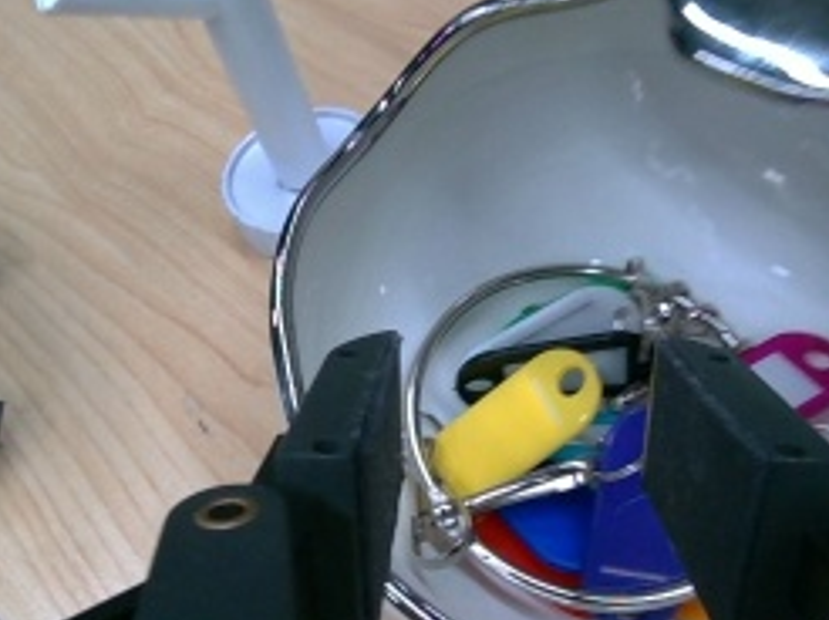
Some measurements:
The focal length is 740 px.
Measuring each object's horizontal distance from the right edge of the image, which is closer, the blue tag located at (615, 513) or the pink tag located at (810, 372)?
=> the pink tag
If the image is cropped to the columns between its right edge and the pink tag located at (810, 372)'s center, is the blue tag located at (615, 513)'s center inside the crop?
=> no
